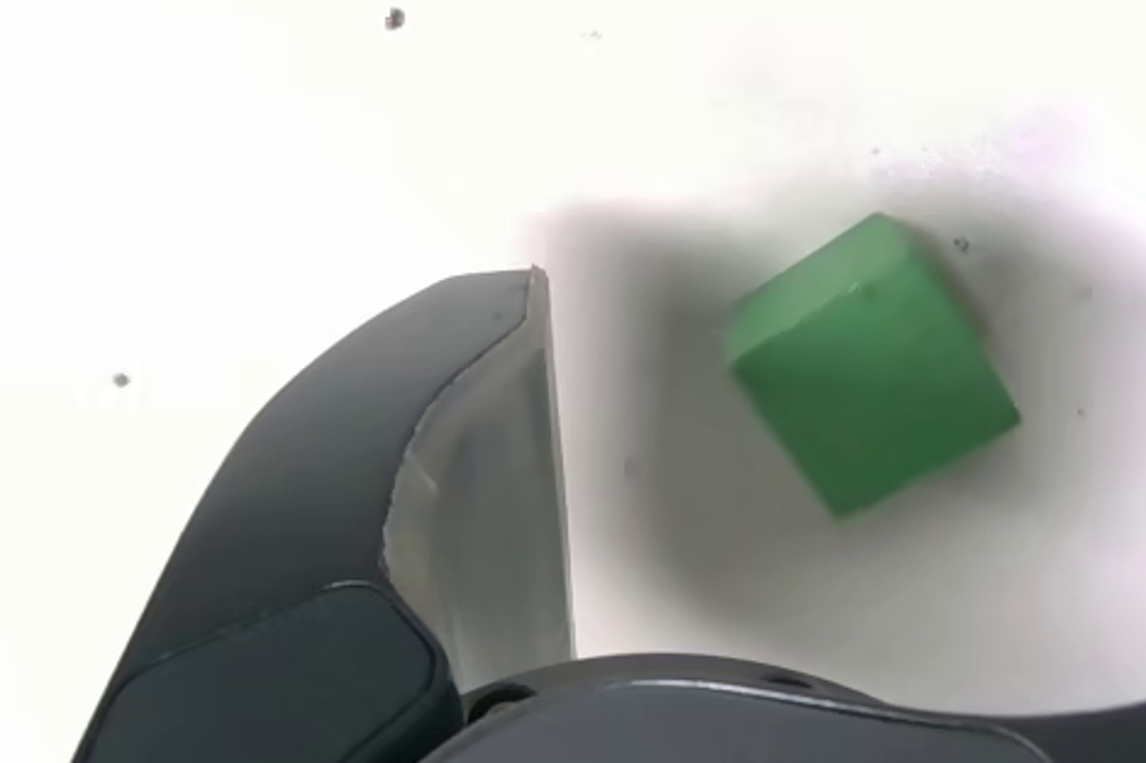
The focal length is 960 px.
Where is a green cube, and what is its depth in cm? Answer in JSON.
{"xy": [852, 349], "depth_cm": 17.9}
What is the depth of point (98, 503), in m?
0.270
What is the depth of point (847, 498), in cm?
18.8
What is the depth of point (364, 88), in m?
0.217
